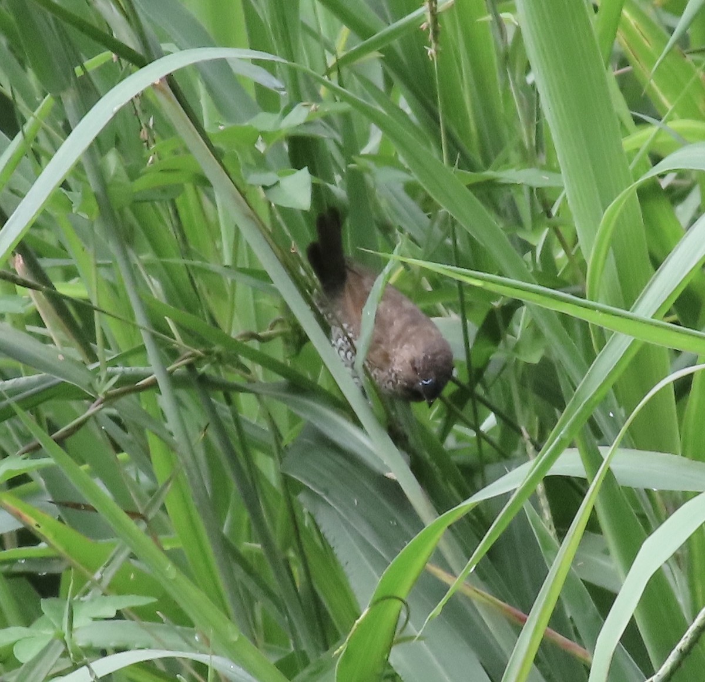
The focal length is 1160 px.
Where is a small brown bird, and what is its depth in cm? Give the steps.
Location: (395, 322)
Edges: (316, 221), (436, 397)
Size in pixels = √((436 − 316)² + (397 − 221)²) = 213 px
Real size ≈ 9.8 cm
Depth = focal length × real size ÷ size in pixels = 1160 × 9.8 ÷ 213 = 53.4 cm
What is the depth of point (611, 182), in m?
0.42
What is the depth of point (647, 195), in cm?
50.0
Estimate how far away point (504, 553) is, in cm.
48.5
